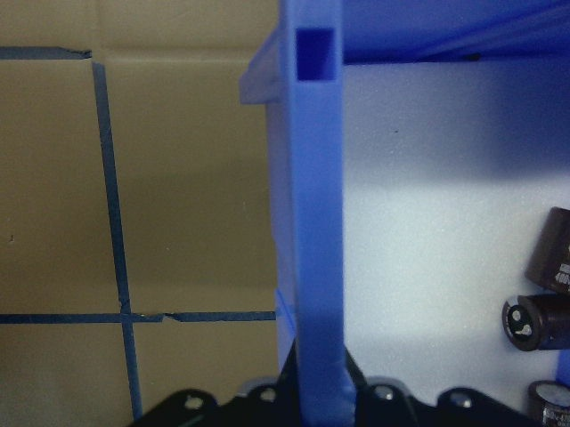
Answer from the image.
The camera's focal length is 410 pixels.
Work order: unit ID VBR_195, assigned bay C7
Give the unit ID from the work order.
VBR_195
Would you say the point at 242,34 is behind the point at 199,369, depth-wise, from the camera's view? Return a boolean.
False
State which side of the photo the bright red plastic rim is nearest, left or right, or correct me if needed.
The plastic rim is blue, not red, and it runs down near the middle of the photo.
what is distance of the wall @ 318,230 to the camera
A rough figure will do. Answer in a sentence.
Measured from the camera, the wall @ 318,230 is 10 centimeters away.
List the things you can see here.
Blue plastic bin, dark cylindrical parts, brown cardboard-like surface, dark tape strips, black gripper
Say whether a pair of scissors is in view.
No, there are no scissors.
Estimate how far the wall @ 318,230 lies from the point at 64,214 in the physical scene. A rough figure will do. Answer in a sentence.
Measured in 3D, the distance from the point at 64,214 to the wall @ 318,230 is 34 centimeters.
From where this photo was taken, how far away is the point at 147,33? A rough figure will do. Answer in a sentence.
Along the camera's viewing axis, the point at 147,33 is 33 centimeters out.
